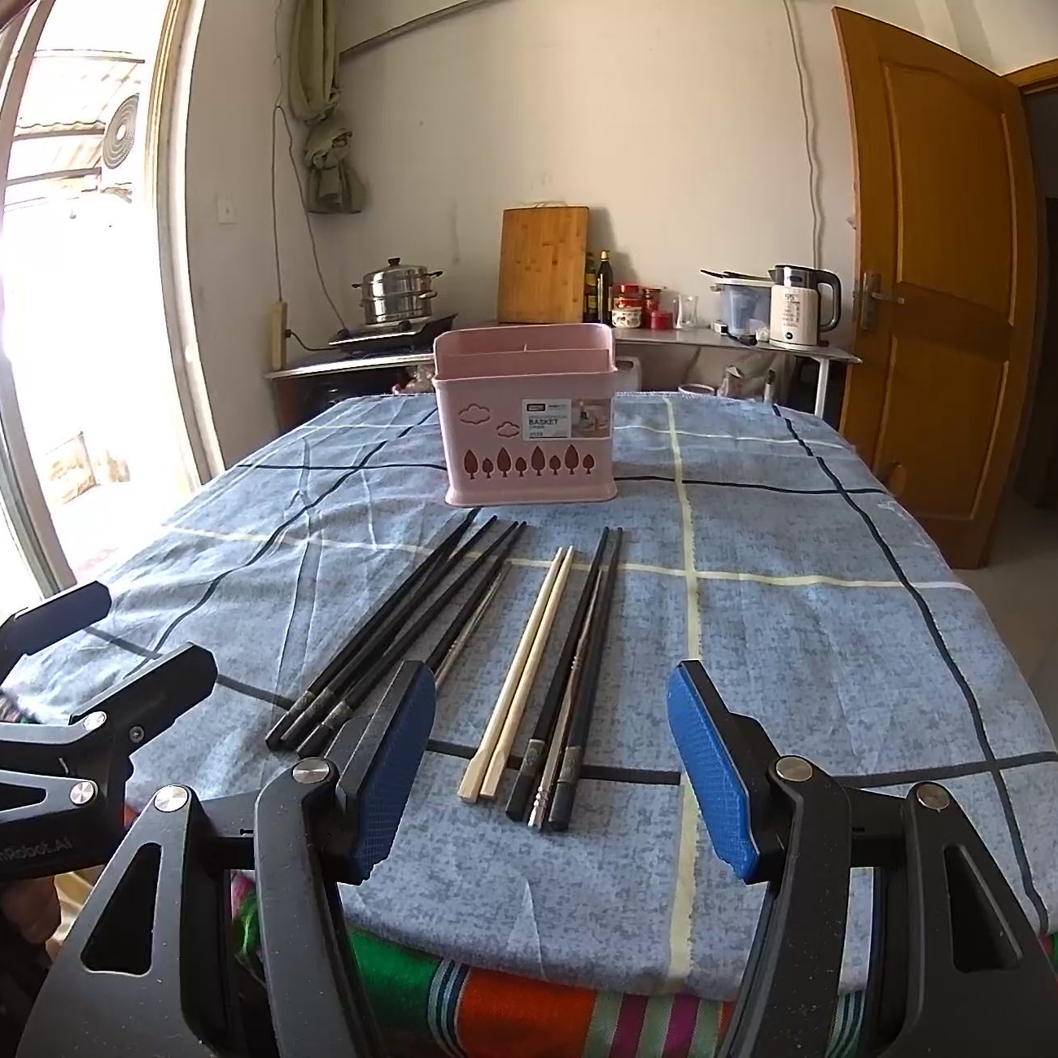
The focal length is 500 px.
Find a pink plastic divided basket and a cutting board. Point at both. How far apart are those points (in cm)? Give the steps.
Pink plastic divided basket: at (526, 398), depth: about 37.8 cm
Cutting board: at (544, 240), depth: about 149.0 cm
Offset in the image plane: about 93.5 cm
Depth offset = 149.0 - 37.8 = 111.2 cm
Straight-line distance = sqrt(offset in the image plane^2 + depth offset^2) = sqrt(93.5^2 + 111.2^2) = 145.3 cm
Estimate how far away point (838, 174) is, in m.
1.173
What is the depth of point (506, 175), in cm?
142.2
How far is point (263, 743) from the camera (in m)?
0.202
